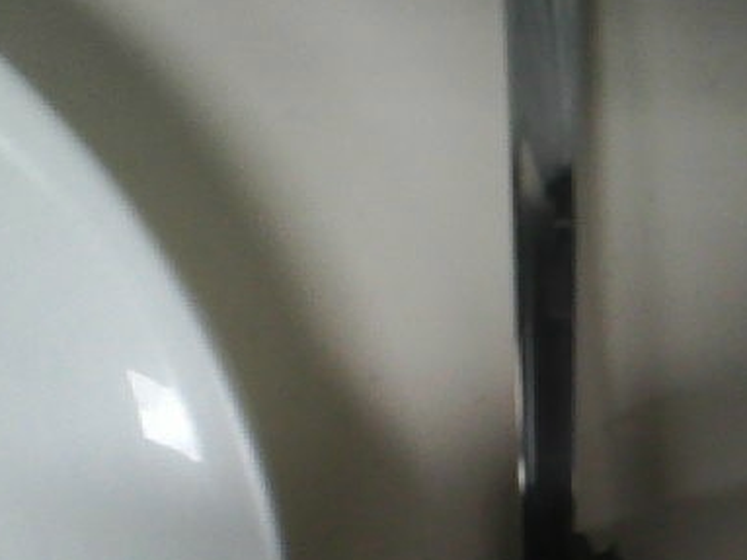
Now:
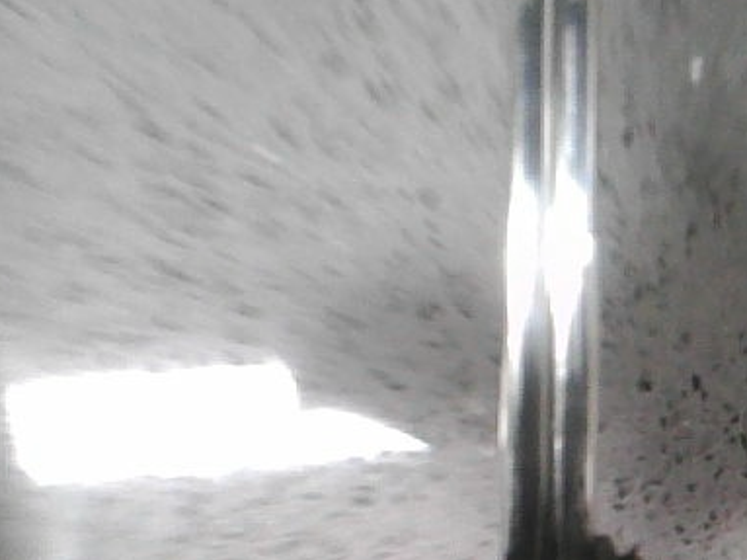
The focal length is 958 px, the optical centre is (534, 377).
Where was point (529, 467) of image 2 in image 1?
moved
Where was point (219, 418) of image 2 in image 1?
out of view
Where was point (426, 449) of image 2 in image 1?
out of view
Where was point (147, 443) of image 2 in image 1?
out of view
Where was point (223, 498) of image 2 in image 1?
out of view
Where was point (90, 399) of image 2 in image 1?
out of view
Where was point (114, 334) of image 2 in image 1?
out of view
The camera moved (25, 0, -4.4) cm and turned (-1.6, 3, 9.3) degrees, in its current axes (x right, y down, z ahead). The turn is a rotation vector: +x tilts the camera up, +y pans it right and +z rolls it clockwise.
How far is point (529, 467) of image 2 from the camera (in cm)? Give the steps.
Same point in image 1: it moved, so can't triangulate
Depth by eye ≈ 14.0 cm
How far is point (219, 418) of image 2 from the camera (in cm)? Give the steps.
Same point in image 1: out of view, so can't triangulate
Depth by eye ≈ 17.2 cm
